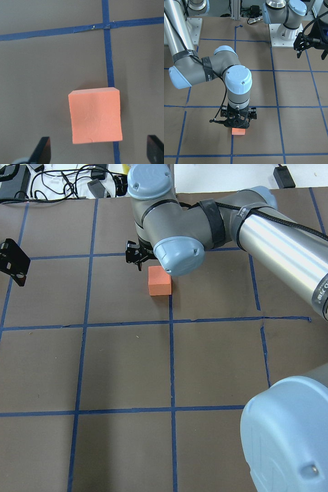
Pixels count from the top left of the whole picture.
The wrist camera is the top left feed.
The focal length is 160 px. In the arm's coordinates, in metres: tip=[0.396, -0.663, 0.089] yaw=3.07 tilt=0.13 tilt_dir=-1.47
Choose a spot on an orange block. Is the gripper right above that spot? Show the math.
Orange block: pixel (95, 115)
Going straight down, the gripper lands at: (96, 132)
Gap right in the image ~ -0.001 m
Gap up in the image ~ 0.019 m
Image right, in the arm's axes = (cos(yaw), sin(yaw)) = (cos(3.07), sin(3.07)) = (-0.997, 0.072)
Image up, in the arm's axes = (-sin(yaw), cos(yaw)) = (-0.072, -0.997)
Move = gap right * image right + gap up * image up = -0.001 * (-0.997, 0.072) + 0.019 * (-0.072, -0.997) = (0.000, -0.019) m
Target = tip + move = (0.396, -0.663) + (0.000, -0.019) = (0.396, -0.682) m
Distance to move = sqrt(0.000**2 + (-0.019)**2) = 0.019 m
Lined up (within 0.02 m)? 0.019 < 0.02, so yes
